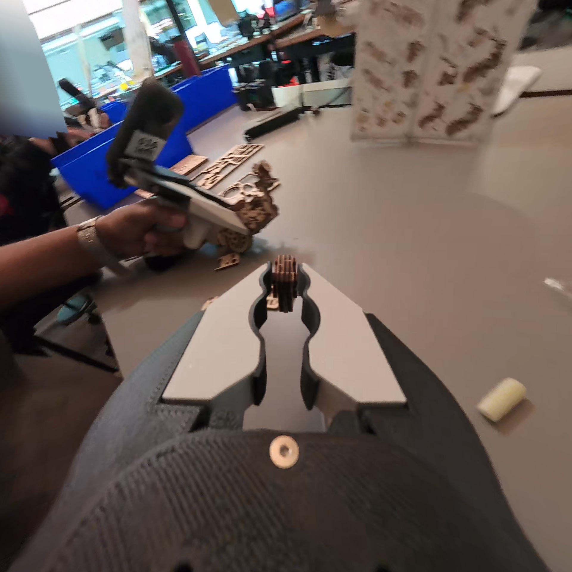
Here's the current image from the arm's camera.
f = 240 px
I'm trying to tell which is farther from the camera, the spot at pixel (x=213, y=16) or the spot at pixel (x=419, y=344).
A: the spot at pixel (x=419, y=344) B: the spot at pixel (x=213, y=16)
B
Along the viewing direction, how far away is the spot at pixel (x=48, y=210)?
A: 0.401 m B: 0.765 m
B
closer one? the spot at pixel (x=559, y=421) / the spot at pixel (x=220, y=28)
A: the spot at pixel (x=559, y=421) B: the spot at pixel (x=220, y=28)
A
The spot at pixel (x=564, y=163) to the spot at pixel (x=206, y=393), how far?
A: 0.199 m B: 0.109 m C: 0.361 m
C
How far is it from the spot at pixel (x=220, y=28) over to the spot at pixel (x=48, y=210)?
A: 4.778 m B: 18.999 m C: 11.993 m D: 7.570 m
A
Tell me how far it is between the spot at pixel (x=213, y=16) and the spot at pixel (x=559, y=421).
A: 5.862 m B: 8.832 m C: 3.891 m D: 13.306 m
A
